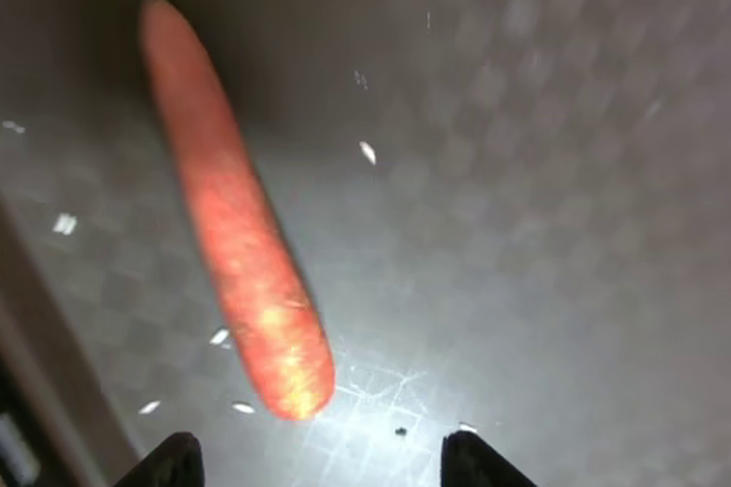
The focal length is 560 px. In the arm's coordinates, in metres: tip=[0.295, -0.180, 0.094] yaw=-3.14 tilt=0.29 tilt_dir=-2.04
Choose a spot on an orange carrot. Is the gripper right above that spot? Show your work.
Orange carrot: at (275, 326)
Going straight down, the gripper lands at: (287, 327)
Offset right in the picture ≈ -0.004 m
Offset up in the picture ≈ 0.000 m
Picture right, in the arm's axes = (cos(yaw), sin(yaw)) = (cos(-3.14), sin(-3.14)) = (-1.000, -0.002)
Picture up, in the arm's axes = (-sin(yaw), cos(yaw)) = (0.002, -1.000)
Move = offset right × picture right + offset up × picture up = -0.004 × (-1.000, -0.002) + 0.000 × (0.002, -1.000) = (0.004, 0.000) m
New position = tip + move = (0.295, -0.180) + (0.004, 0.000) = (0.299, -0.180) m
Length of the move = √(0.004² + 0.000²) = 0.004 m
Lined up (within 0.02 m)? 0.004 < 0.02, so yes
